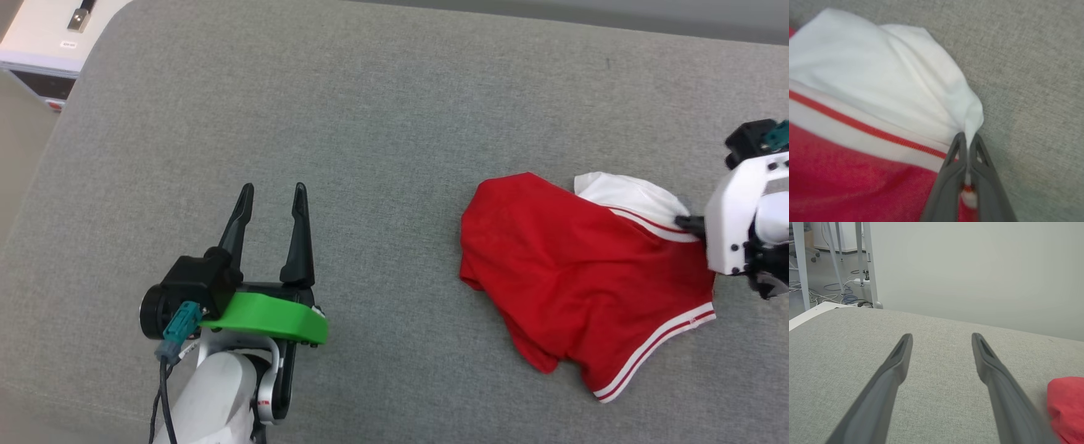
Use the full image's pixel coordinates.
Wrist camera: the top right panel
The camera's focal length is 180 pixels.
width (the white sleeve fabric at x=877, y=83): 5.4 cm.
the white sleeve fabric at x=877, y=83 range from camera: 10.3 cm.
